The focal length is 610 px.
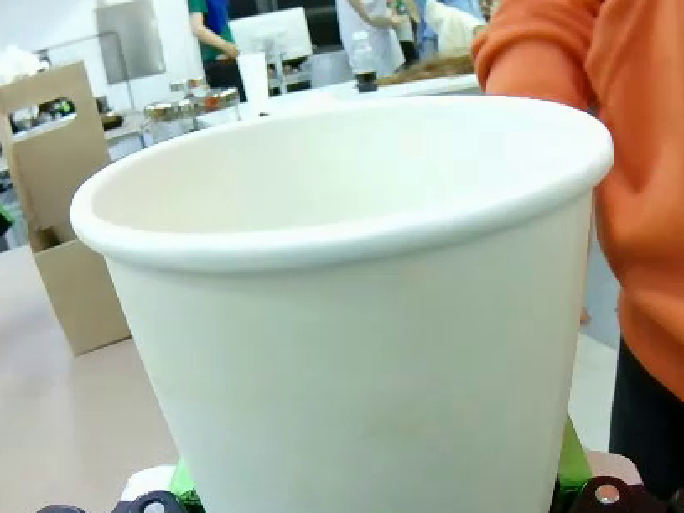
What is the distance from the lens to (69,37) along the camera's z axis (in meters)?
5.429

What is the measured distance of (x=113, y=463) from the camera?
32.3cm

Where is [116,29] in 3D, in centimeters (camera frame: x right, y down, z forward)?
(-227.1, -228.1, 556.1)

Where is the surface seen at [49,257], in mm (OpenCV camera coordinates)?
(-223, 1, 429)

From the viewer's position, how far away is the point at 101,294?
451 mm

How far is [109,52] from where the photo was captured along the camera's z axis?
5.599 meters

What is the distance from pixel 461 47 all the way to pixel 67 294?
2.492 metres

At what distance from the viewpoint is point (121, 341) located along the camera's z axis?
1.544 ft

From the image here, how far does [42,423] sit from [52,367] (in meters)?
0.082

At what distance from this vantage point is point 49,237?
507 millimetres

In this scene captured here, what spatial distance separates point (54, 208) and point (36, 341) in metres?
0.120

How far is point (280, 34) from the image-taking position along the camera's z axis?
4.914 metres

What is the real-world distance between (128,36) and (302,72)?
198.0 centimetres

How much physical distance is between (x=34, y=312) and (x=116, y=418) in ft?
0.862

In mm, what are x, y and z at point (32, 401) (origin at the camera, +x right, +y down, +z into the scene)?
(-228, 107, 401)

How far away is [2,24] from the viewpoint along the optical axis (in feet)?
16.809

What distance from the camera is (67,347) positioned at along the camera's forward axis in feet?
1.554
